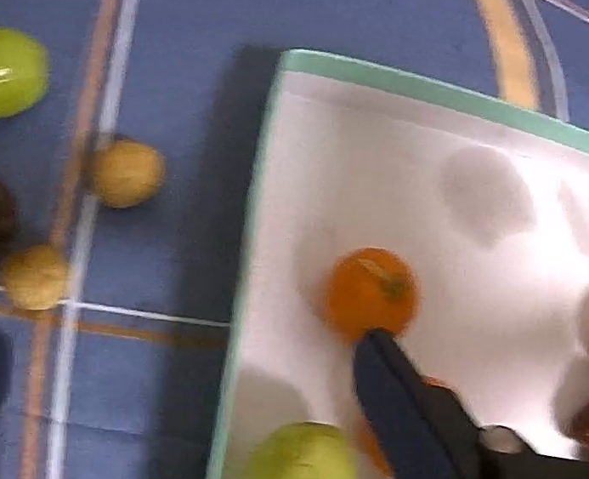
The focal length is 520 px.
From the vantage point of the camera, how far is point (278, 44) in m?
0.227

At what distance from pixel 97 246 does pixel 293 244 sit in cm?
7.5

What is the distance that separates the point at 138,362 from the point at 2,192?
78 mm

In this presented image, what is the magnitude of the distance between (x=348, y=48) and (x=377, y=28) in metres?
0.024

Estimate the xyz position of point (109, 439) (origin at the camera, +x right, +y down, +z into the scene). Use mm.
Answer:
(-62, 73, 169)

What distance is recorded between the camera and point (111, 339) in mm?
178

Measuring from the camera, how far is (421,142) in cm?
23.4

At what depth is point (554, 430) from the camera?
21.9cm

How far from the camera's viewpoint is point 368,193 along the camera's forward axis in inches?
8.64

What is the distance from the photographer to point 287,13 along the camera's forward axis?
233mm

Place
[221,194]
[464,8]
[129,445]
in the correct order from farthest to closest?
[464,8] → [221,194] → [129,445]

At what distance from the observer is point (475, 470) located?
79mm

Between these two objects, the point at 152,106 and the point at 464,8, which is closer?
the point at 152,106

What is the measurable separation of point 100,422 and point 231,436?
0.154ft

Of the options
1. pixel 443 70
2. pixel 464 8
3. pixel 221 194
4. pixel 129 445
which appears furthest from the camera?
pixel 464 8

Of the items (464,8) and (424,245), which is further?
(464,8)

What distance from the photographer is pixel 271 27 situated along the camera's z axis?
0.228 metres

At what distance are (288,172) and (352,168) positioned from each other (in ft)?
0.095

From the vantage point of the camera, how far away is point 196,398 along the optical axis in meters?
0.182

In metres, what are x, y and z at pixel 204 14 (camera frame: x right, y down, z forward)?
(-0.038, -0.103, 0.221)

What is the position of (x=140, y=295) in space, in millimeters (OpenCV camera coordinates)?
(-56, 21, 185)

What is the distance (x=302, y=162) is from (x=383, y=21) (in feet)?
0.307
